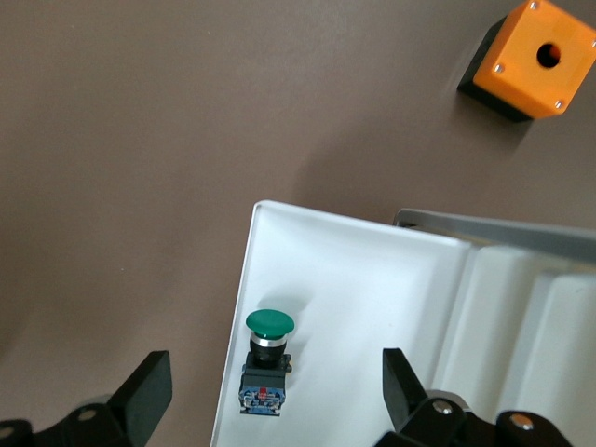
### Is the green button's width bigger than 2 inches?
No

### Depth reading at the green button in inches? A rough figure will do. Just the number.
11

